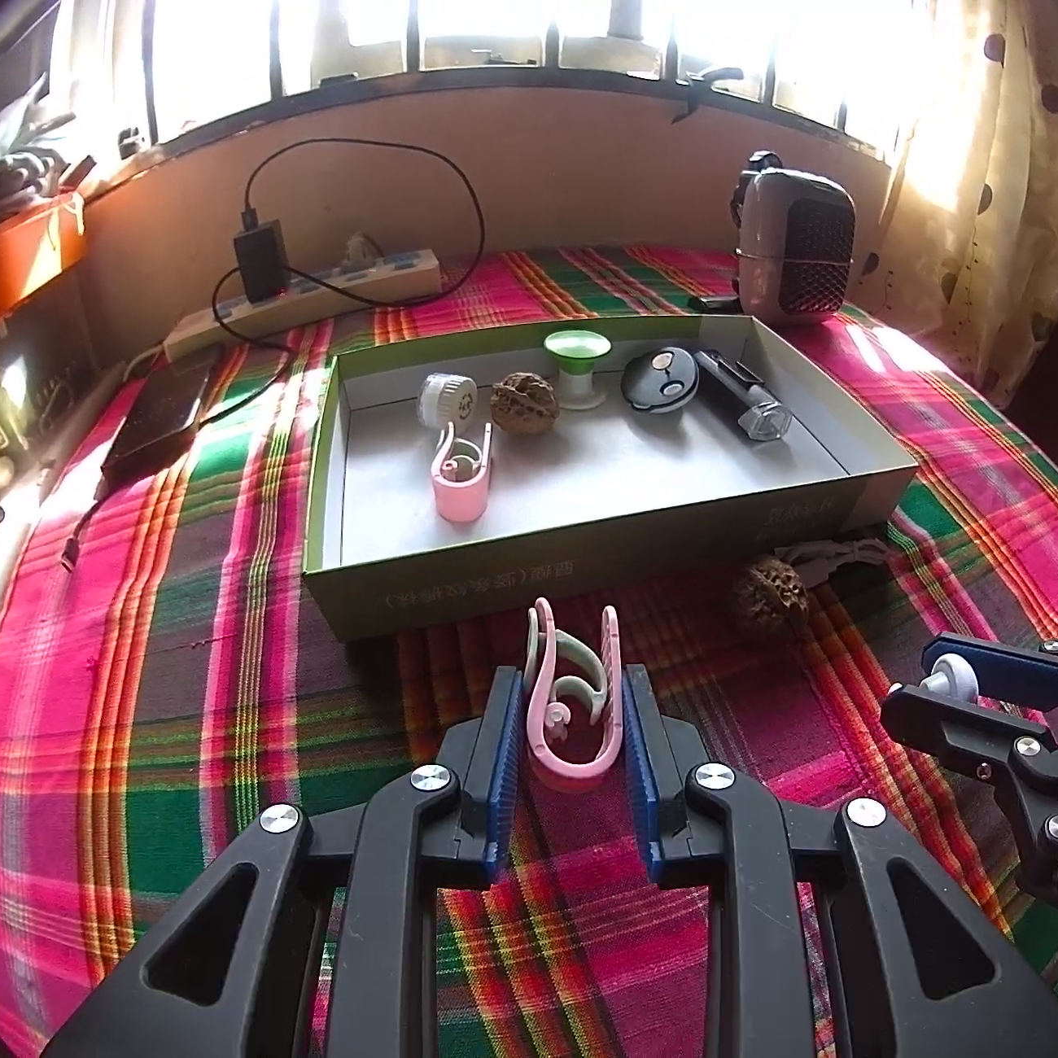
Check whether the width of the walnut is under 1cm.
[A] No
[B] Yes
A
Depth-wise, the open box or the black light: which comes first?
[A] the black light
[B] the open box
B
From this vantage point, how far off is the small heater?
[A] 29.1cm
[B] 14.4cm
A
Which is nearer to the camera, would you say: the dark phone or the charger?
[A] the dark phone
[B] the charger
A
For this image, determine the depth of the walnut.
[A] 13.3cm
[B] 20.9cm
B
